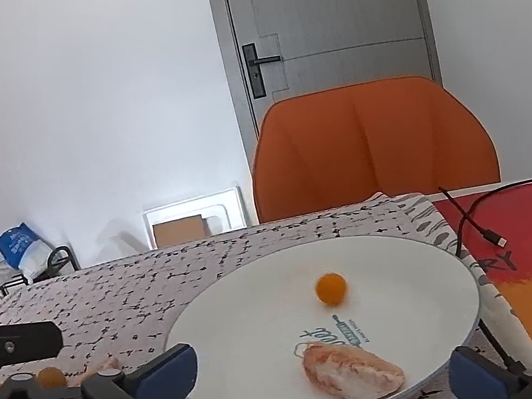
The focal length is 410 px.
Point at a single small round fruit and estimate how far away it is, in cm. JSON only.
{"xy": [330, 287], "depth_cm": 30.5}
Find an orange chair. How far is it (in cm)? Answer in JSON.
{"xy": [375, 147], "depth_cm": 79.3}
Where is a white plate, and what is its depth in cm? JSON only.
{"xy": [243, 327], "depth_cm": 29.8}
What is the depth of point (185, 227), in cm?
173.8
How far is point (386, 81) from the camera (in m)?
0.804
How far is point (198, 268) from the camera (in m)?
0.447
